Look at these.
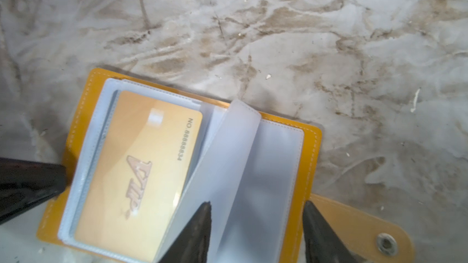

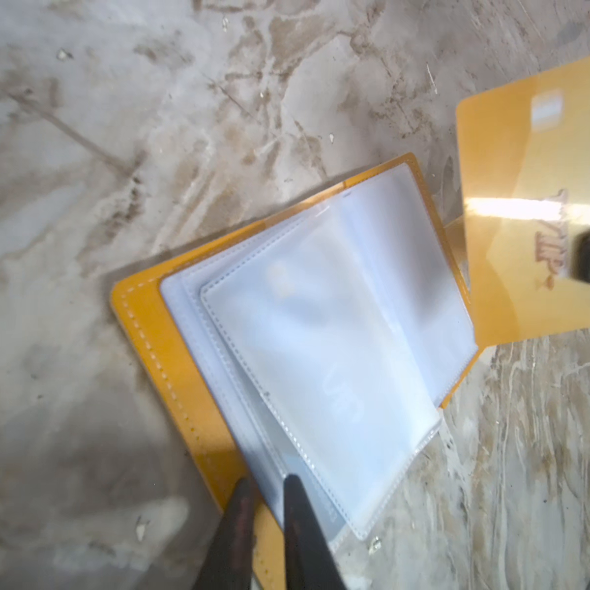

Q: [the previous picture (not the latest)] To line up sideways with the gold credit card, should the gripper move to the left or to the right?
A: Left
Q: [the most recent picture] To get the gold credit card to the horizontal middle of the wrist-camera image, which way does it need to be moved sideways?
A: Left
